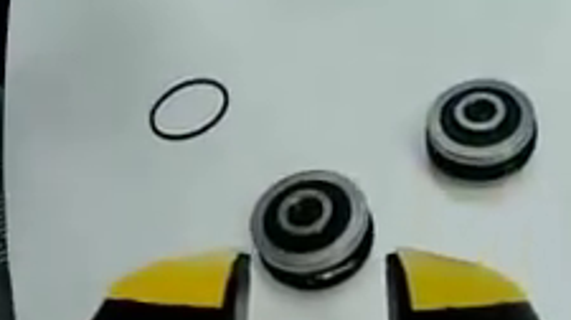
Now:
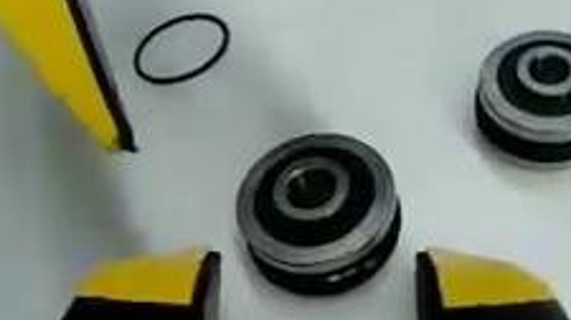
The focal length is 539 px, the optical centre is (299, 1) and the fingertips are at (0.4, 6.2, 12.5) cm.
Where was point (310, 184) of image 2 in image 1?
[304, 208]
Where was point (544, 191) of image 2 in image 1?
[481, 205]
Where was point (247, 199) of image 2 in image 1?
[257, 221]
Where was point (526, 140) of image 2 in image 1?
[464, 165]
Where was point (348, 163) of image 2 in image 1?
[331, 192]
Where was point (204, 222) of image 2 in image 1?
[223, 245]
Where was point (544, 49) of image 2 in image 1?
[477, 95]
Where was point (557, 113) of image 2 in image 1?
[486, 143]
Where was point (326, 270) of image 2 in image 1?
[318, 269]
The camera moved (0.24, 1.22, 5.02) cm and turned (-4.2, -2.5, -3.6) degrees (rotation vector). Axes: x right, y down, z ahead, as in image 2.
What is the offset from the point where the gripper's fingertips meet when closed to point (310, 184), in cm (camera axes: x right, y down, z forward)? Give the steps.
Match in image 1: (304, 208)
Lens distortion: too large to triangulate
Depth ≈ 13.1 cm
Right of the camera ≈ 0.3 cm
Down from the camera ≈ 4.6 cm
Offset = (right, down, depth) - fingertips = (0.3, 4.6, 13.1) - (0.4, 6.2, 12.5) = (-0.1, -1.6, 0.6) cm
Is that point where the fingertips would close? maybe
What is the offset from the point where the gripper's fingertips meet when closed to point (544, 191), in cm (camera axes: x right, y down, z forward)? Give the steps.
Match in image 1: (481, 205)
Lens distortion: too large to triangulate
Depth ≈ 13.2 cm
Right of the camera ≈ 6.8 cm
Down from the camera ≈ 5.3 cm
Offset = (right, down, depth) - fingertips = (6.8, 5.3, 13.2) - (0.4, 6.2, 12.5) = (6.4, -0.9, 0.7) cm
Is that point where the fingertips would close? no
